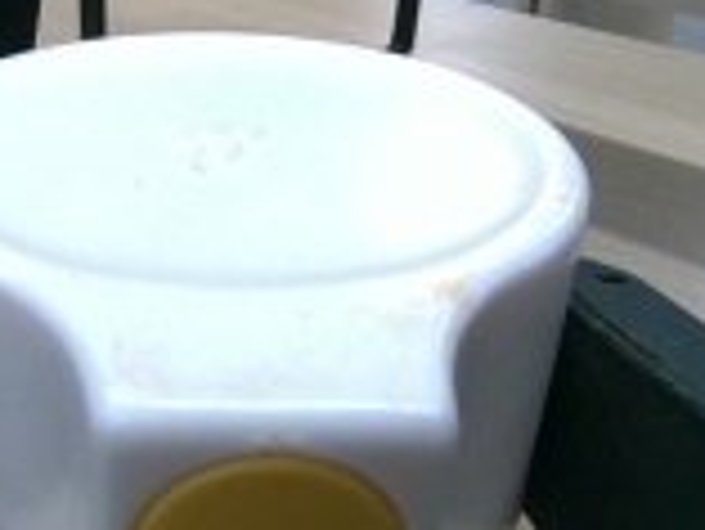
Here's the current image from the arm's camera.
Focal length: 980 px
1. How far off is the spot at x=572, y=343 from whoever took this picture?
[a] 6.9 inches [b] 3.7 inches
[b] 3.7 inches
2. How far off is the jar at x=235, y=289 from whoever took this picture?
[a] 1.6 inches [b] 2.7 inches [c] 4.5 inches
[b] 2.7 inches
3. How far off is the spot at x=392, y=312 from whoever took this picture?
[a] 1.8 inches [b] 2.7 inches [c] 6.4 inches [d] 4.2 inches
[b] 2.7 inches
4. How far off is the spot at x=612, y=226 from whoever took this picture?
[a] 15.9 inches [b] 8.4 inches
[a] 15.9 inches
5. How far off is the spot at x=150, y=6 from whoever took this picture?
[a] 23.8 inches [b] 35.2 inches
[a] 23.8 inches
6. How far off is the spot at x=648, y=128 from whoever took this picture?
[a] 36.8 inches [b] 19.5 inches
[b] 19.5 inches
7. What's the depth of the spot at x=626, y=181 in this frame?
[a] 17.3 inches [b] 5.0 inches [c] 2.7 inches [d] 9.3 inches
[a] 17.3 inches
